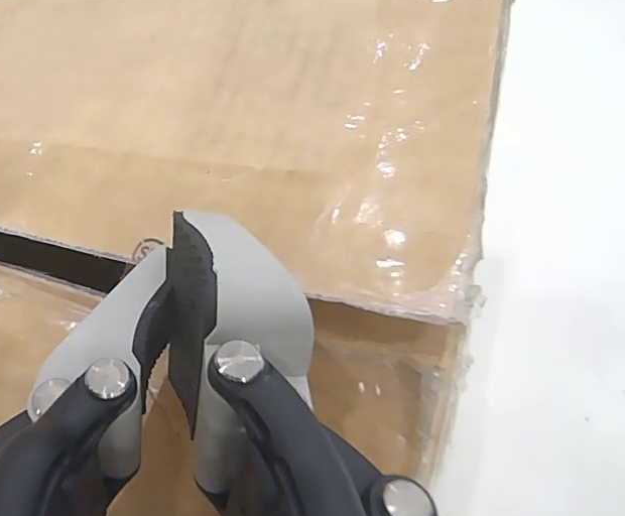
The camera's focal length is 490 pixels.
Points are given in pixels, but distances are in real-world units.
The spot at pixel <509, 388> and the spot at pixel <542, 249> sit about 8.0 cm from each other.
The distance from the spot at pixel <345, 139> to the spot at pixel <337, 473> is 8.4 cm.
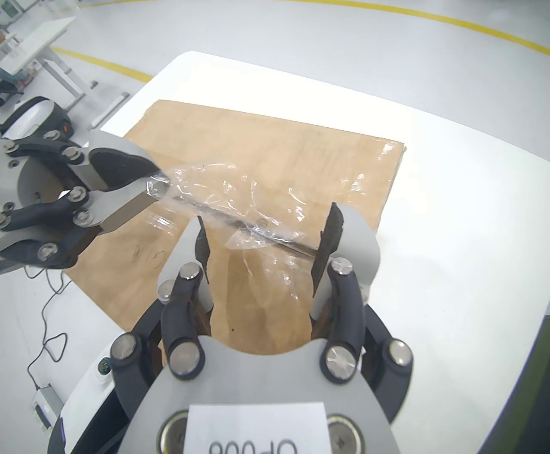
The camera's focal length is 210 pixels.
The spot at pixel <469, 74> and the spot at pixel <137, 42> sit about 300.6 cm from each other.
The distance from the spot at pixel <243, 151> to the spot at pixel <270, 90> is 35.7 cm.
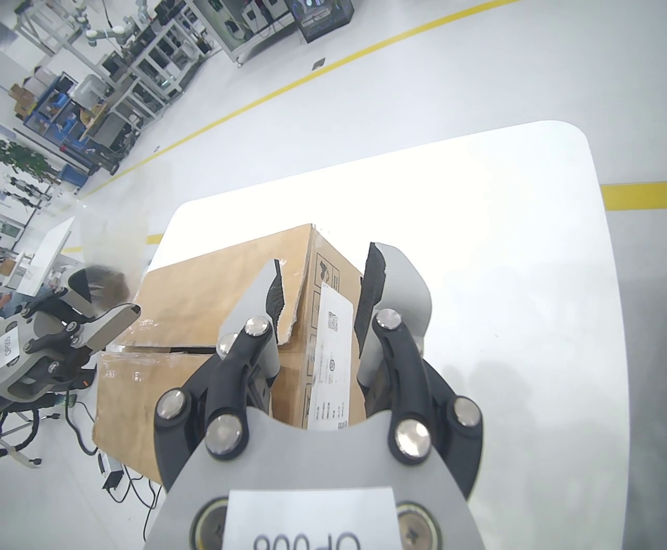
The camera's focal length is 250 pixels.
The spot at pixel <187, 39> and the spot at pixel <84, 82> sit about 178.7 cm from each other.
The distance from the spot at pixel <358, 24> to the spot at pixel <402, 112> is 133.5 cm.
